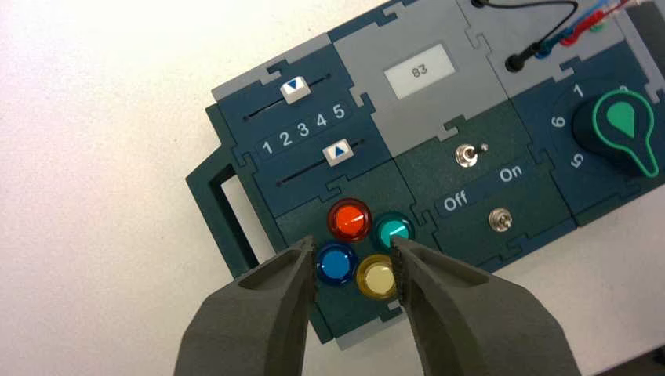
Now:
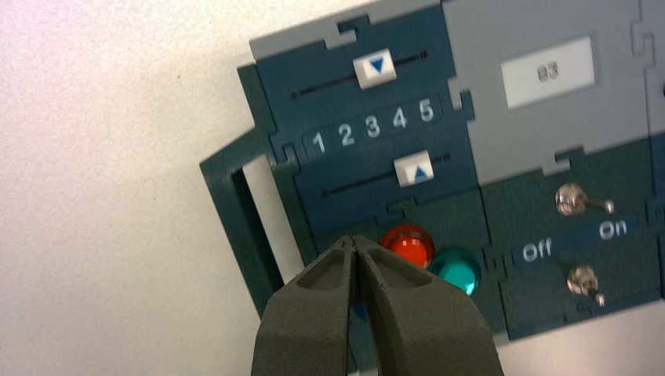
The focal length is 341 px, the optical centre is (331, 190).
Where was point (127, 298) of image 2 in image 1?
[144, 332]
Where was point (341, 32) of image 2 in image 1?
[270, 73]
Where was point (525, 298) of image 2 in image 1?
[459, 243]
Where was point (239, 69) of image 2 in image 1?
[206, 109]
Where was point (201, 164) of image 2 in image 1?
[186, 178]
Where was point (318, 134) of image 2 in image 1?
[266, 141]
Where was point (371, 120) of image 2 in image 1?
[301, 125]
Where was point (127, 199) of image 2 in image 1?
[141, 241]
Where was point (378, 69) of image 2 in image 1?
[294, 87]
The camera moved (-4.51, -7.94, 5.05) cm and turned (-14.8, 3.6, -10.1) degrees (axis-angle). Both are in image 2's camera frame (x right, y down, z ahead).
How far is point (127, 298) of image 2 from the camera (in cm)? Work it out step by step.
In image 1: (144, 332)
Lens distortion: small
Corrected for the turn = (144, 332) rotated by (14.8, -3.6, 10.1) degrees = (113, 205)
Shift in y = 205 - 298 = -93 px
Pixels from centre = 205 - 190 = 15 px
Depth = (focal length · move down - pixels from centre · move ahead) / shift = (341 · (-7.94) - 15 · 5.05) / (-93) = (-2707.54 - 75.75) / (-93) = -2783.29 / (-93) = 29.9 cm
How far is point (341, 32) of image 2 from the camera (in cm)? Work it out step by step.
In image 1: (270, 73)
Lens distortion: small
Corrected for the turn = (270, 73) rotated by (14.8, -3.6, 10.1) degrees = (271, -53)
Shift in y = -53 - 32 = -85 px
Pixels from centre = -53 - 190 = -243 px
Depth = (focal length · move down - pixels from centre · move ahead) / shift = (341 · (-7.94) - (-243) · 5.05) / (-85) = (-2707.54 - (-1227.15)) / (-85) = -1480.39 / (-85) = 17.4 cm
